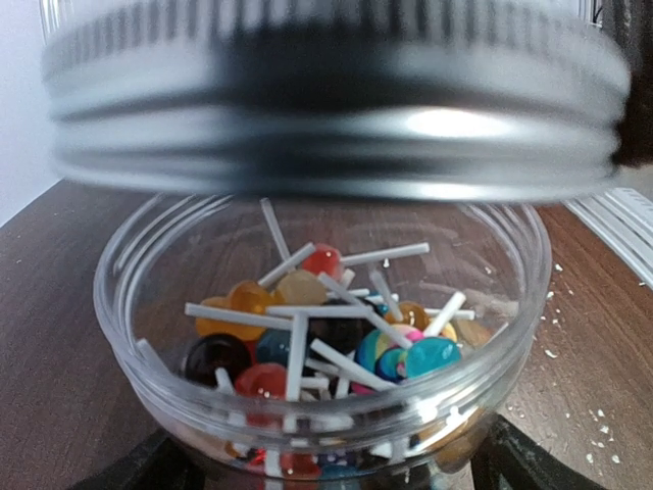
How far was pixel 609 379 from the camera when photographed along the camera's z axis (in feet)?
0.400

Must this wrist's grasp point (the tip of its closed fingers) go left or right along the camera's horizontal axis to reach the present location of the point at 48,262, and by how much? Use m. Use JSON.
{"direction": "left", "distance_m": 0.268}

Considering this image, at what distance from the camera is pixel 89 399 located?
132mm

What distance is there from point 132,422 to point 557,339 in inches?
8.27

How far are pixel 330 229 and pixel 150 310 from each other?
0.140m

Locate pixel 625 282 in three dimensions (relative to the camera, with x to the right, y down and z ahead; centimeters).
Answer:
(19.7, 1.8, 17.5)

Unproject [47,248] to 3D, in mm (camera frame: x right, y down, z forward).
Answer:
(-295, -7, 267)

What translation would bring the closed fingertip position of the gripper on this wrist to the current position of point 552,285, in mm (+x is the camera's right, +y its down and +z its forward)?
(133, -35, 89)

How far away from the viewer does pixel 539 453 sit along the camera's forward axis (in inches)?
2.48

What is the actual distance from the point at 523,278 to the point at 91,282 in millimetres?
303

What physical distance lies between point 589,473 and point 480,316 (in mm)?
98

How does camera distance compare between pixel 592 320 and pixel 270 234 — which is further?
pixel 270 234

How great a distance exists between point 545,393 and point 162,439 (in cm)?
14.7

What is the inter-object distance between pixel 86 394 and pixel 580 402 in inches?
9.31

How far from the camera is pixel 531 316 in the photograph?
0.540ft

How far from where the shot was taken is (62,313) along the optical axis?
18.6 centimetres

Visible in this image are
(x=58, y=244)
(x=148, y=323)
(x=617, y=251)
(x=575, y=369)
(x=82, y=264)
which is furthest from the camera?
(x=58, y=244)

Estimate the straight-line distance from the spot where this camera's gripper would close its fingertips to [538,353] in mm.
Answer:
110

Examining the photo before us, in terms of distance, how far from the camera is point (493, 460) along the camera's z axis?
3.02 inches

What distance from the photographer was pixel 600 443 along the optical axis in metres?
0.098

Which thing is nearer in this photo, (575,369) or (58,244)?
(575,369)

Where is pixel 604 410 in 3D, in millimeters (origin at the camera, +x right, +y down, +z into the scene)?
(120, 69, 110)

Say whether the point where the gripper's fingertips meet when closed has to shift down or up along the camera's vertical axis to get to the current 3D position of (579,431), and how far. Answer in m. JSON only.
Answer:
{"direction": "down", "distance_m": 0.020}

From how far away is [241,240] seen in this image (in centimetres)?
24.8

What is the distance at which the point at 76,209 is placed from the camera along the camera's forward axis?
34.4 cm

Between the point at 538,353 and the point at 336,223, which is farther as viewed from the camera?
the point at 336,223

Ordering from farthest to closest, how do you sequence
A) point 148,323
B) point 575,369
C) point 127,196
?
point 127,196, point 148,323, point 575,369
